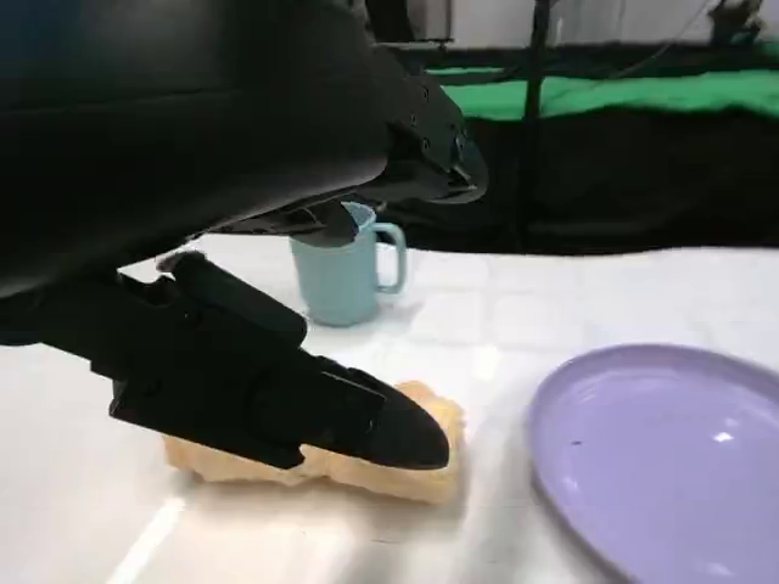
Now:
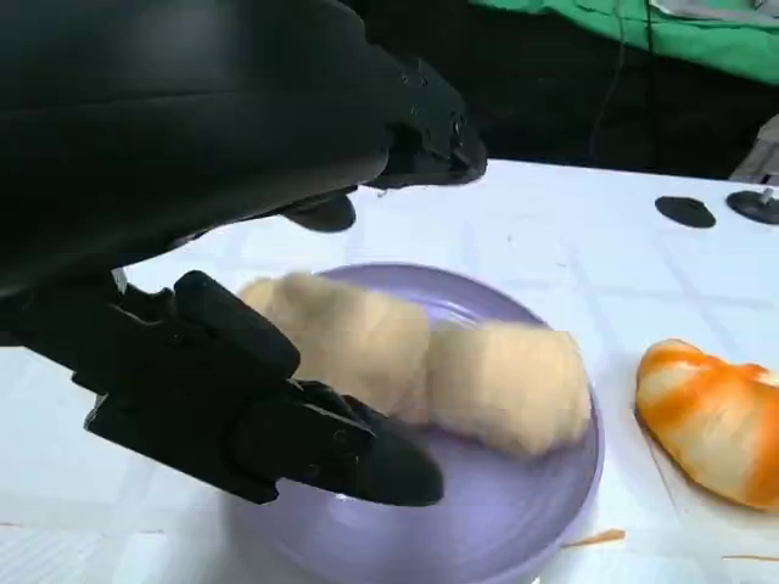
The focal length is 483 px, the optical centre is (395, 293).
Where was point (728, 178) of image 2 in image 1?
out of view
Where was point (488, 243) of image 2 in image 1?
[723, 328]
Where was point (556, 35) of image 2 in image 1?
[743, 126]
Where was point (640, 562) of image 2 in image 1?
out of view
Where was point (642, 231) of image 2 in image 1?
out of view
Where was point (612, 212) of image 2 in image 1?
out of view
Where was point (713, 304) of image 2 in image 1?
out of view
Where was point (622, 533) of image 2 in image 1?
out of view
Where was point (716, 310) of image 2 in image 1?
out of view
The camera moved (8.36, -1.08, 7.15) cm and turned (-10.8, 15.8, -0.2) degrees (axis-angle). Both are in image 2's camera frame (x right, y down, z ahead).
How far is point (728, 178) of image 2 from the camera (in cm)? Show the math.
In image 1: out of view, so can't triangulate
Depth by eye ~ 82.1 cm
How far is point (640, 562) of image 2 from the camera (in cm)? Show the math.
In image 1: out of view, so can't triangulate
Depth by eye ~ 21.1 cm
